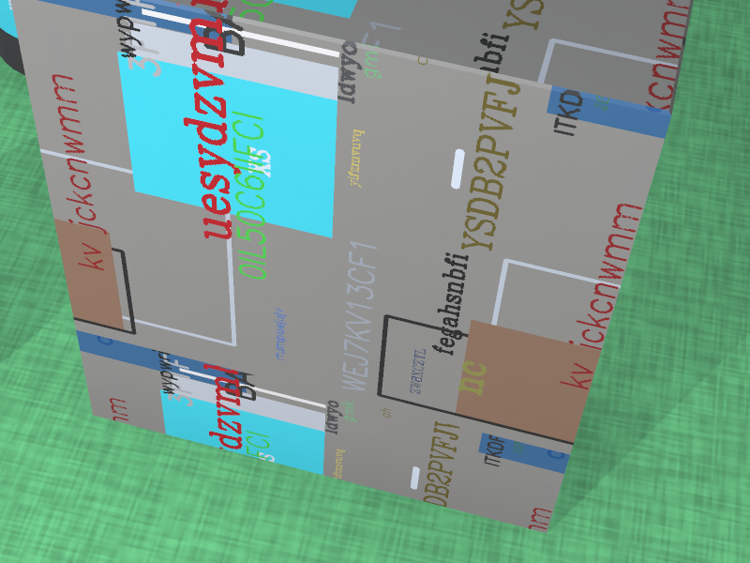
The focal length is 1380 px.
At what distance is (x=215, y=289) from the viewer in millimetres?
406

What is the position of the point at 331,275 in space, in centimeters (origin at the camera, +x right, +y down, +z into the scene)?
(-1.2, -0.2, 38.6)

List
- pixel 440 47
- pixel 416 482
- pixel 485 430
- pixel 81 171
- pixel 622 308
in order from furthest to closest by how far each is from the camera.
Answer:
pixel 622 308
pixel 416 482
pixel 485 430
pixel 81 171
pixel 440 47

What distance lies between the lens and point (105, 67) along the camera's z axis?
0.347 m

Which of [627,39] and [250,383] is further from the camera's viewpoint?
[250,383]

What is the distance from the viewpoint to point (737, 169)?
573 mm

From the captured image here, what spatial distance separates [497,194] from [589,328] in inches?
2.10

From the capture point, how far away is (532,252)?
0.357m

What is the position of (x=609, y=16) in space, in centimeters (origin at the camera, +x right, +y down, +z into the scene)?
(5.6, -6.3, 33.0)

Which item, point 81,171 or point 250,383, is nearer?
point 81,171

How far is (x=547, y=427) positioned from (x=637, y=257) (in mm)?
146

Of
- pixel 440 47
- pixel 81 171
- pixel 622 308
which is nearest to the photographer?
pixel 440 47

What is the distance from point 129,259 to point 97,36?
86 millimetres

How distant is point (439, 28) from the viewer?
0.324 meters

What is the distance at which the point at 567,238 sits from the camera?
350 mm

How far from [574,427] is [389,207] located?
9.9cm

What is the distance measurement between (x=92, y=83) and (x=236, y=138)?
39mm

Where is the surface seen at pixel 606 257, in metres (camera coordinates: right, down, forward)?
(0.059, -0.006, 0.351)

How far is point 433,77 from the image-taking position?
32.0 centimetres

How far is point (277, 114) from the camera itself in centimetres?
34.4

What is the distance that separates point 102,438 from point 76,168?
12.9 centimetres

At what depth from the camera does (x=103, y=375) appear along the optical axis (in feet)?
1.506

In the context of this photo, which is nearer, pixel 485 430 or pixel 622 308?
pixel 485 430
